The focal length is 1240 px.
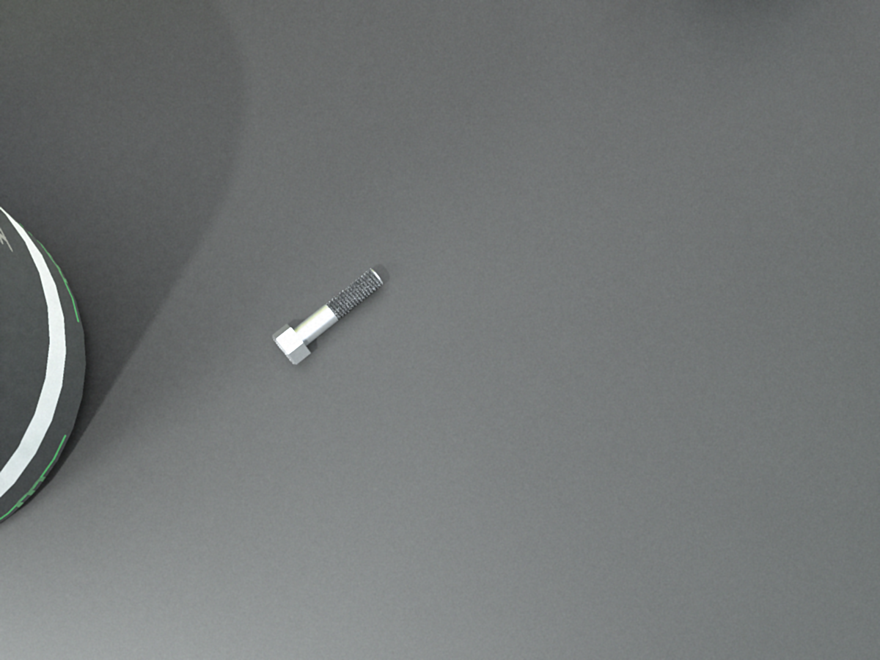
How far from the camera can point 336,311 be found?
285 millimetres

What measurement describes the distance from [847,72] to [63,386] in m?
0.199

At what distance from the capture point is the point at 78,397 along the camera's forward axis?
0.278m

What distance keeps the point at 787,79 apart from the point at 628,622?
0.136m

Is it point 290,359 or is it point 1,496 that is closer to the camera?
point 1,496

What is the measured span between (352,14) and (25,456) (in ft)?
0.432

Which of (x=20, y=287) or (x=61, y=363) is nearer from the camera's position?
(x=20, y=287)

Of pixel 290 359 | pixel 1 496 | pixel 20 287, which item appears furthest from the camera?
pixel 290 359

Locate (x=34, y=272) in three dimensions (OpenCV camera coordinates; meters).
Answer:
(-0.084, -0.012, 0.255)

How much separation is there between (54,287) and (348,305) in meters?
0.065

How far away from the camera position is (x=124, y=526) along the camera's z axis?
28.0cm

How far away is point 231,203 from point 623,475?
112 mm

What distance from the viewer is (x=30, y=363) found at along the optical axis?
9.64 inches

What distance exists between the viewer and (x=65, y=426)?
274 mm

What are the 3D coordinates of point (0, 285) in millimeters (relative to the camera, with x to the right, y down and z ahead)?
(-81, -8, 229)

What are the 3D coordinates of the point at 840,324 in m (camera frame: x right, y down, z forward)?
(0.094, -0.001, 0.290)

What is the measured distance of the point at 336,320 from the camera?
28.6 centimetres

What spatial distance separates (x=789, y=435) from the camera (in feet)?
0.933

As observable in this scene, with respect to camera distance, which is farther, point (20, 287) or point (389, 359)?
point (389, 359)

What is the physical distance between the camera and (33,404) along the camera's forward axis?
0.251m

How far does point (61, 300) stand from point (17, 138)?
52 millimetres

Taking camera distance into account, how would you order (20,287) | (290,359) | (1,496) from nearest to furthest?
(20,287) < (1,496) < (290,359)

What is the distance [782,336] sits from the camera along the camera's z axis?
28.9 centimetres
